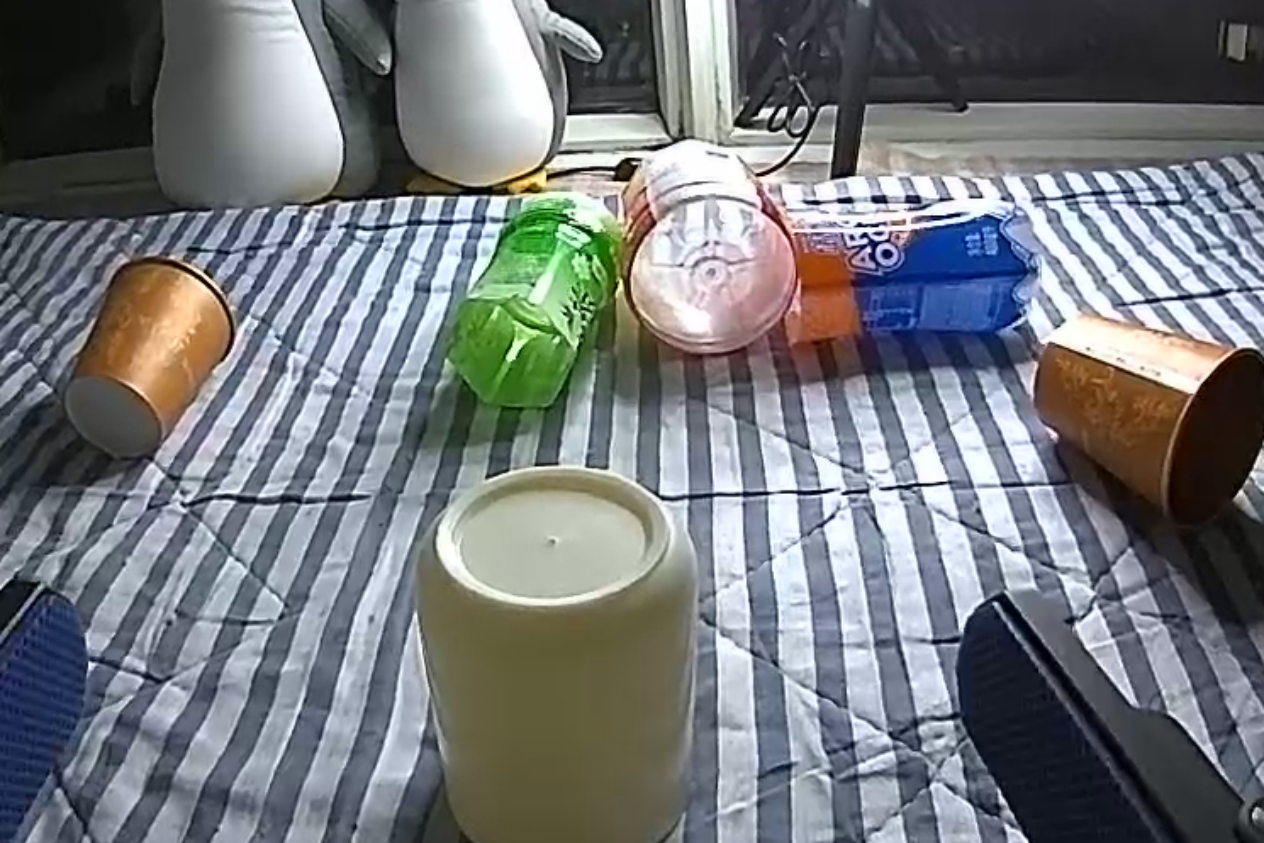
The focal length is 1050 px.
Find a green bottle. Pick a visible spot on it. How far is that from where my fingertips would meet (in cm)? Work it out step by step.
Where the fingertips would meet: pixel (527, 576), depth ≈ 12.9 cm
Green bottle: pixel (545, 287), depth ≈ 48.7 cm
Forward = object depth - fingertip depth = 48.7 - 12.9 = 35.8 cm
Right of the fingertips ≈ 1.1 cm
Down from the fingertips ≈ -3.7 cm
Straight-line distance = √(forward² + right² + down²) = √(35.8² + 1.1² + (-3.7)²) = 36.0 cm
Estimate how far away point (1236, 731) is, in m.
0.260
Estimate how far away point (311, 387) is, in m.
0.537
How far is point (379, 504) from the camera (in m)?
0.438
